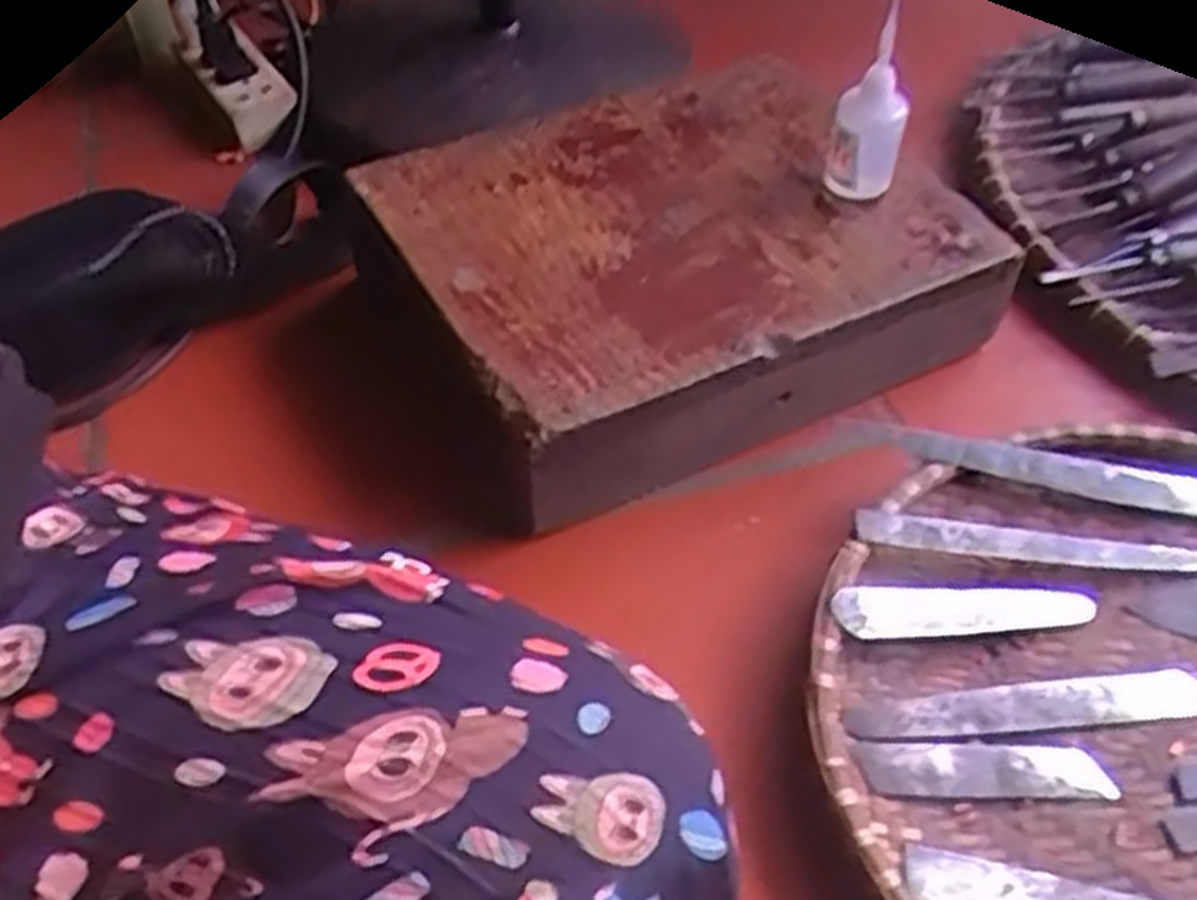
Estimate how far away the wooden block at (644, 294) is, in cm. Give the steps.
Opposite edges: (474, 437), (986, 216)
Physical span: about 30.7 cm
Apparent span = sqrt((986 - 474)^2 + (437 - 216)^2) = 558 px
Focal length: about 1120 px
Distance = focal length * physical span / apparent span = 1120 * 30.7 / 558 = 61.6 cm
